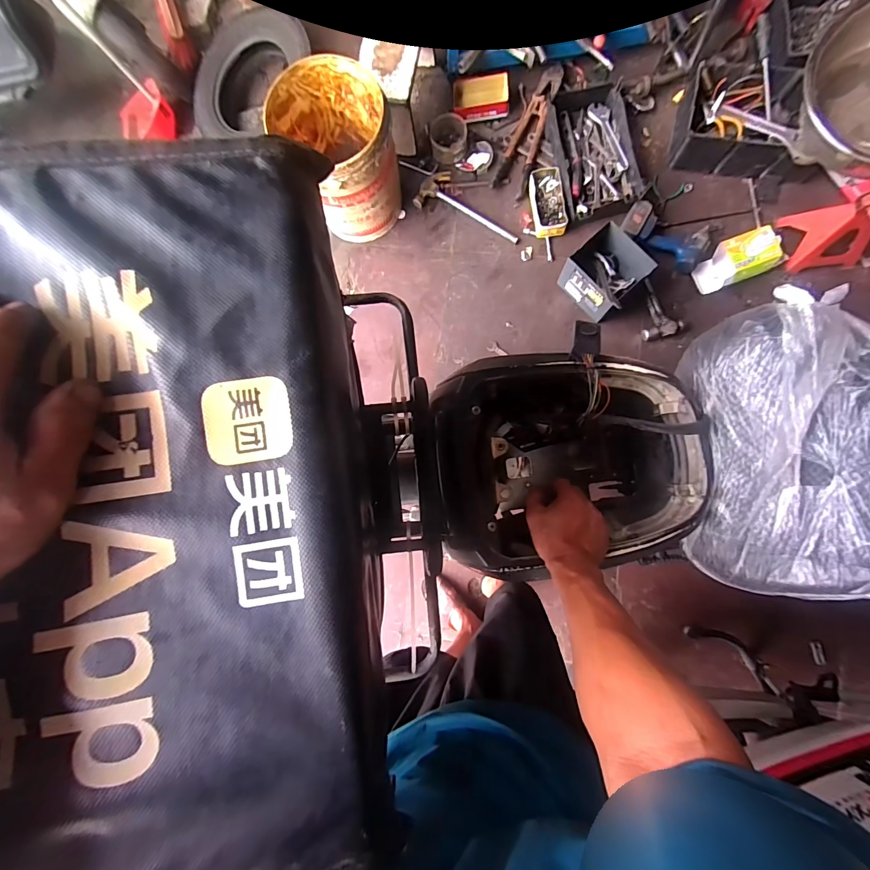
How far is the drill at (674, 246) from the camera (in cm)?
114.9
